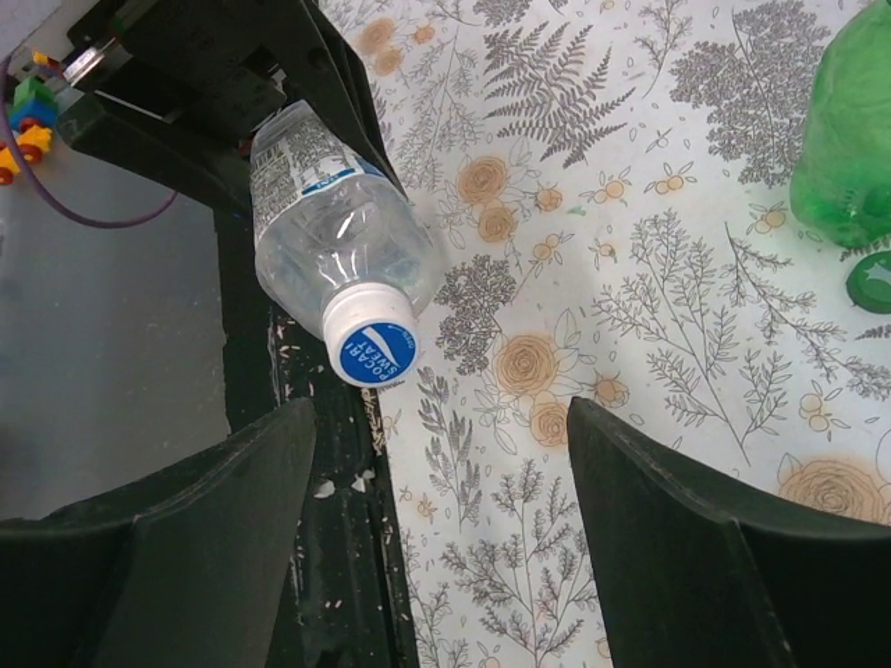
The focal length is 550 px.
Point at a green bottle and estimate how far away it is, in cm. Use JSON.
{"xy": [840, 195], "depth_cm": 24.4}
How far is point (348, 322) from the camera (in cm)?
16.8
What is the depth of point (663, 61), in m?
0.365
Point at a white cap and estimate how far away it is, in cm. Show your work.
Location: (369, 333)
Opposite edges: (364, 283), (375, 385)
Size in the image = sqrt((375 - 364)^2 + (385 - 283)^2) = 103 px
True size: about 3.3 cm
Depth = focal length * true size / size in the image = 550 * 3.3 / 103 = 17.6 cm
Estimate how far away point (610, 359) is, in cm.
32.3
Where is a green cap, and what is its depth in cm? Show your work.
Location: (865, 279)
Opposite edges: (868, 256), (868, 311)
Size in the image = 311 - 256 = 55 px
True size: about 2.7 cm
Depth = focal length * true size / size in the image = 550 * 2.7 / 55 = 27.0 cm
